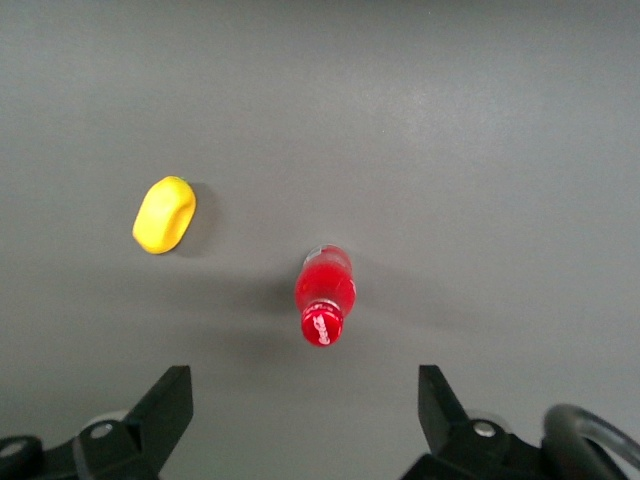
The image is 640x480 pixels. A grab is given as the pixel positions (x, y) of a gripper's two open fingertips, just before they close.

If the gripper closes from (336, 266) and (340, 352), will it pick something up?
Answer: Yes

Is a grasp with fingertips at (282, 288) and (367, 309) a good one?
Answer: Yes

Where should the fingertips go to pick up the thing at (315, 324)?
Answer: [[288, 310], [356, 311]]

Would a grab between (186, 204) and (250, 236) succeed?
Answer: No

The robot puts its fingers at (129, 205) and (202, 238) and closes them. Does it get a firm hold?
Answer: Yes

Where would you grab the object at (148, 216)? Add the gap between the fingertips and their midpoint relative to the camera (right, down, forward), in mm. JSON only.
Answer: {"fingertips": [[136, 196], [200, 230]], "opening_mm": 76, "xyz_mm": [-165, -28, 407]}

